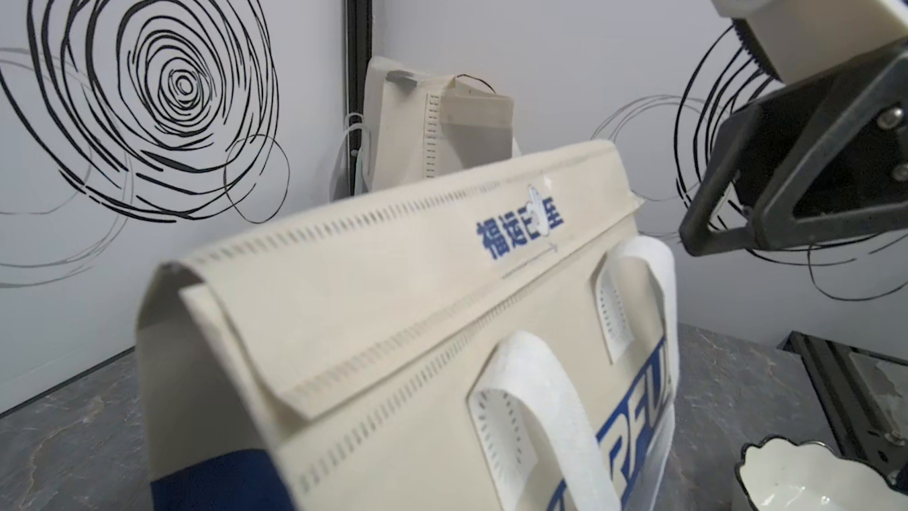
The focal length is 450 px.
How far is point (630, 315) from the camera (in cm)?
16.9
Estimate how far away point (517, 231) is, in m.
0.121
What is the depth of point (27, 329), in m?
0.434
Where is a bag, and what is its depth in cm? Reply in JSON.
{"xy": [435, 123], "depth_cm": 33.5}
